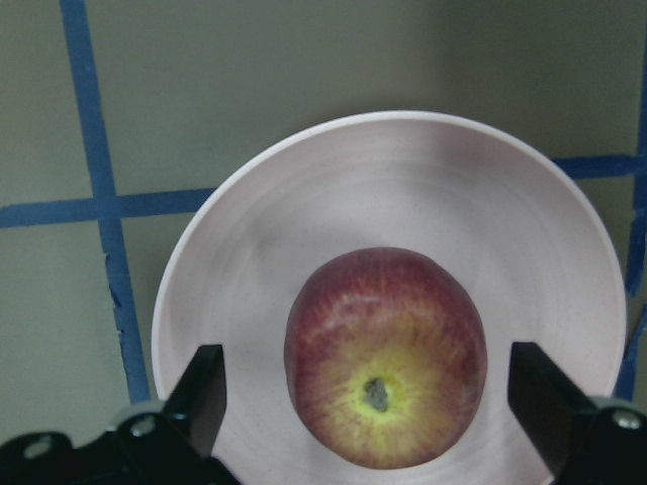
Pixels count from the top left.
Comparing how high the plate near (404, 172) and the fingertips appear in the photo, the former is higher.
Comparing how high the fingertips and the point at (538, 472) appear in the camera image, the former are higher.
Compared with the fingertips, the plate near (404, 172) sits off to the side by 1.8 centimetres right.
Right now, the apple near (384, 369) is 1.2 centimetres from the gripper tips.
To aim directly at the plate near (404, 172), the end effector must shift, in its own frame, up.
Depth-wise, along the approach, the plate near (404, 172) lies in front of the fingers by 5.0 centimetres.
